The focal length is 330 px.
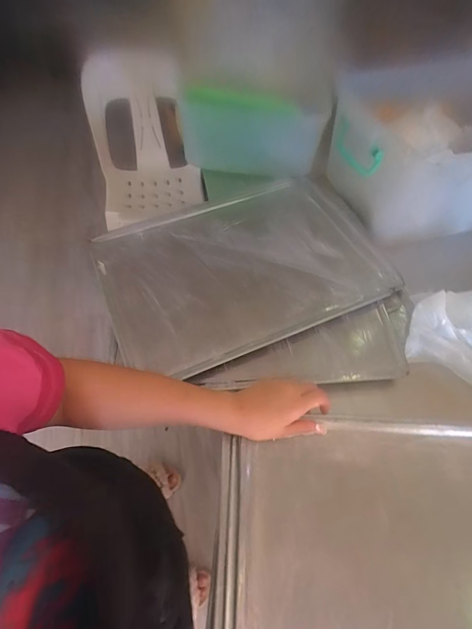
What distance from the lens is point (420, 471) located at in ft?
1.328

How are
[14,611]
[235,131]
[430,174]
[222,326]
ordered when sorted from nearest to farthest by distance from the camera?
[14,611] < [222,326] < [430,174] < [235,131]

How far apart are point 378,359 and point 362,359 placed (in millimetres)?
24

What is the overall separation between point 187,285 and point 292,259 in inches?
7.86

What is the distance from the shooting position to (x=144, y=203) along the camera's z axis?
138.3 cm

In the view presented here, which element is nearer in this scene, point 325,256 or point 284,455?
point 284,455

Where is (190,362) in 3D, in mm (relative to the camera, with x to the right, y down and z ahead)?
(-67, 70, 486)

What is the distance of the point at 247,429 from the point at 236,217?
0.424 meters

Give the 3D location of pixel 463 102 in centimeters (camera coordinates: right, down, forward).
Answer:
(50.7, -47.3, 73.6)

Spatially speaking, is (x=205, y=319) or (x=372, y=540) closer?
(x=372, y=540)

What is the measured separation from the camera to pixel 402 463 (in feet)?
1.341

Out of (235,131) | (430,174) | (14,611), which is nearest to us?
(14,611)

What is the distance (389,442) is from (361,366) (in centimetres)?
11.5

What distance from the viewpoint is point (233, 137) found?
795 mm

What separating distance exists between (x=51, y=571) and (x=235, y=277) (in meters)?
0.474

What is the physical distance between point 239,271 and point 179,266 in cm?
10.8

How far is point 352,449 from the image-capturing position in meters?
0.417

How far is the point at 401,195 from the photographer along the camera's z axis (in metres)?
0.661

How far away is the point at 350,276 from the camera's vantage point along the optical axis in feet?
1.928

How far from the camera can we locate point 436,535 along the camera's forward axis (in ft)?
1.220

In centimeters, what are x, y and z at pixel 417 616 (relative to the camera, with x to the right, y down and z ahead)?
(18.6, 30.9, 33.8)

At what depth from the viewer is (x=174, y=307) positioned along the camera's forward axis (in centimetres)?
54.7

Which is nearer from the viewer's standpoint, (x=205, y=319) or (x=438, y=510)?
(x=438, y=510)
